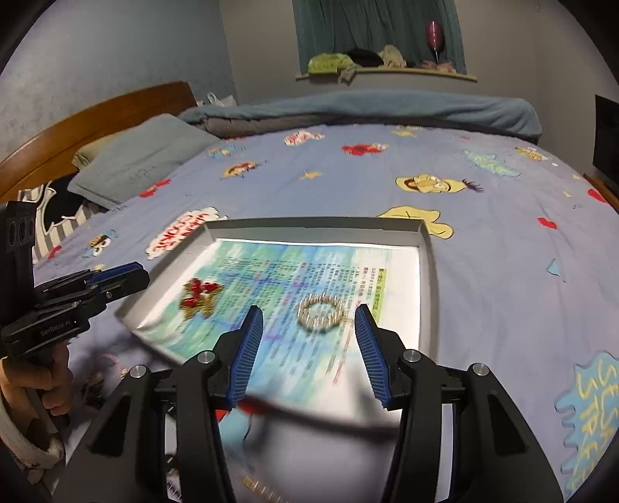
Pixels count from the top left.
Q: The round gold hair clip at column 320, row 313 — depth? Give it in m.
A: About 0.201m
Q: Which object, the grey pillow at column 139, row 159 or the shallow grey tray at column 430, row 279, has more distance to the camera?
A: The grey pillow
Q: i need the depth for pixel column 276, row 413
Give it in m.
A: About 0.136m
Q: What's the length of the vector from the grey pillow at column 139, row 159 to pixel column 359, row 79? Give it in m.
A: About 1.848m
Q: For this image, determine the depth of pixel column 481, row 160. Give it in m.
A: About 0.428m
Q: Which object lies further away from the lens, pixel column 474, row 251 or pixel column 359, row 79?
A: Pixel column 359, row 79
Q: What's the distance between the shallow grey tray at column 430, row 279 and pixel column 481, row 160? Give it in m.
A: About 0.483m
